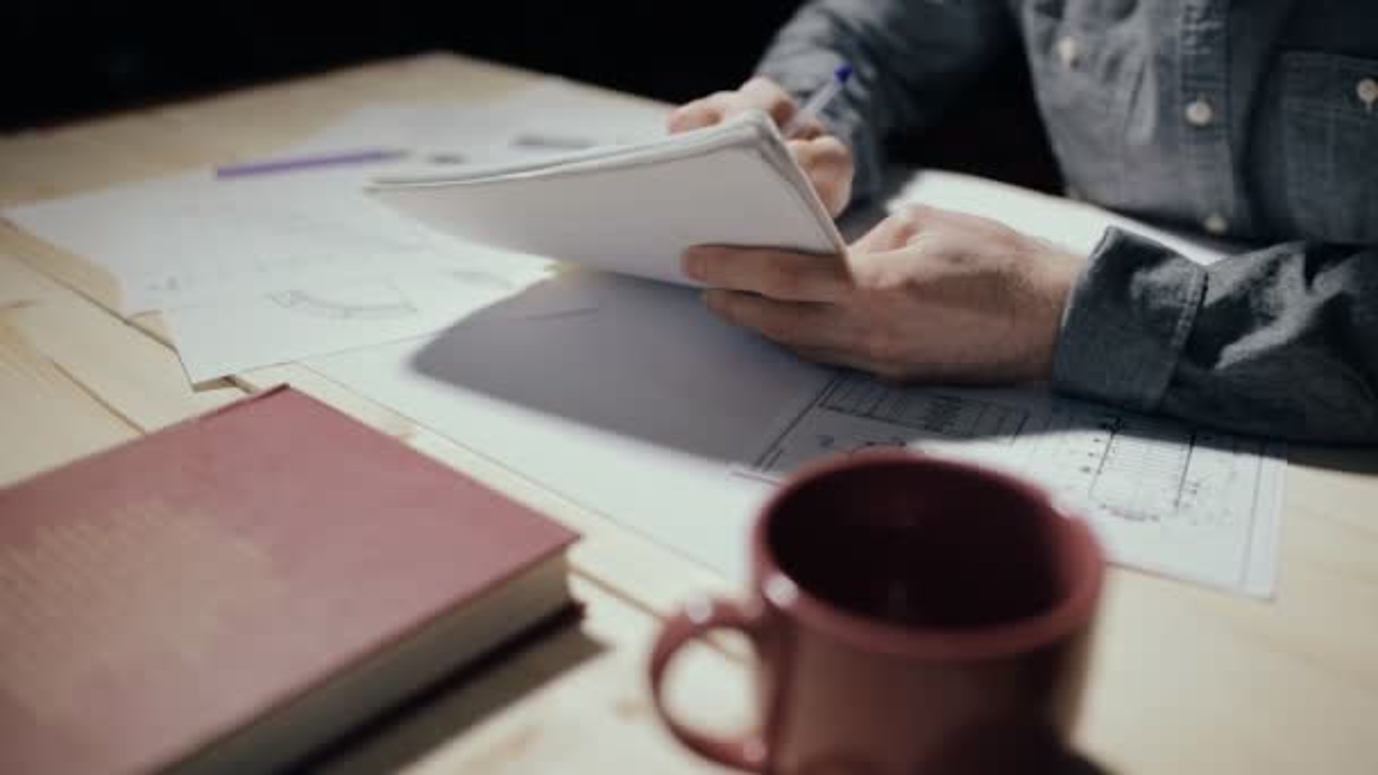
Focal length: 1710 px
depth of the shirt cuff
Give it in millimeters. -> 857 millimetres
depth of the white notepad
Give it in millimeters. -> 869 millimetres
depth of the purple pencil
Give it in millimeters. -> 1234 millimetres
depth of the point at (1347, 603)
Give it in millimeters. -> 714 millimetres
